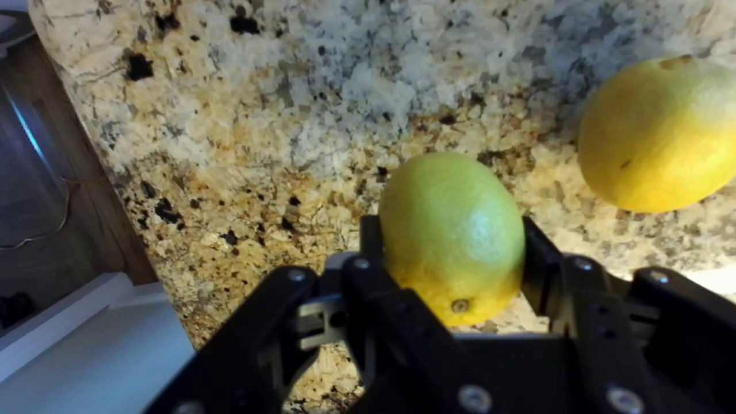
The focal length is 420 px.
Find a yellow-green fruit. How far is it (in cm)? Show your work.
Location: (448, 211)
Edges: (442, 153), (464, 324)
Span in the image = sqrt((464 - 442)^2 + (324 - 153)^2) = 172 px
Physical span ≈ 6.2 cm
Distance from the camera = focal length * physical span / span in the image = 420 * 6.2 / 172 = 15.1 cm
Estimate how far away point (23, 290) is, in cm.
190.4
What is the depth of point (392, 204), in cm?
15.1
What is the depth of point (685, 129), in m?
0.143
